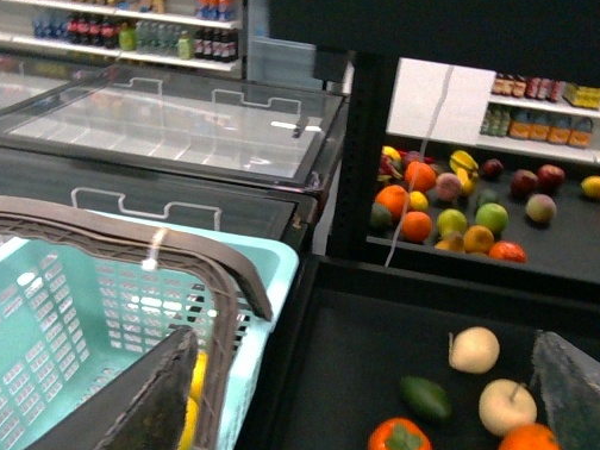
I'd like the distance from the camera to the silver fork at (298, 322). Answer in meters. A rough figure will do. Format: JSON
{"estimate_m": null}
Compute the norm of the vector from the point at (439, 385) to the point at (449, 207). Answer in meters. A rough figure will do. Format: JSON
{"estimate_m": 0.71}
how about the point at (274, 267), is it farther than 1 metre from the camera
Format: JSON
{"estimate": false}
